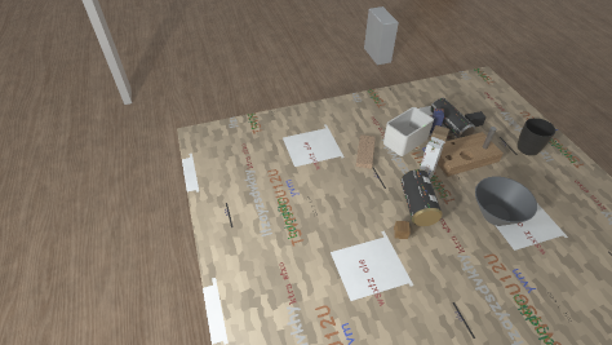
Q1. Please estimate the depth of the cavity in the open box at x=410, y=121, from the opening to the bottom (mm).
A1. 65 mm

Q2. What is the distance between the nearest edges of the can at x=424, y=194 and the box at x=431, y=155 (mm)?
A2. 15 mm

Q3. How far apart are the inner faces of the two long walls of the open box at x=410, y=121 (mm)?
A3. 63 mm

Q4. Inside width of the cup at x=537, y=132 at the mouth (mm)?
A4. 68 mm

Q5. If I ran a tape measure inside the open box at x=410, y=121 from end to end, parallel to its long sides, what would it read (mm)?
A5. 104 mm

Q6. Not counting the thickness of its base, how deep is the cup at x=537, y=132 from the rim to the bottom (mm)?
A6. 72 mm

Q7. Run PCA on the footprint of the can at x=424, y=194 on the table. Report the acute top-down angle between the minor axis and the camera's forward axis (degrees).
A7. 86 degrees

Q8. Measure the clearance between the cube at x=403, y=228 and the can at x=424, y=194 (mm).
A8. 9 mm

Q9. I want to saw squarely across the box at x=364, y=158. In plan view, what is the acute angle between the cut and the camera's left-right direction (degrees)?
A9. 10 degrees

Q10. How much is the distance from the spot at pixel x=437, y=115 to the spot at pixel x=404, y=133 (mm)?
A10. 97 mm

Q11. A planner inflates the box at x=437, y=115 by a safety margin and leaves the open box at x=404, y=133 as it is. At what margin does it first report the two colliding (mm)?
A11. 16 mm

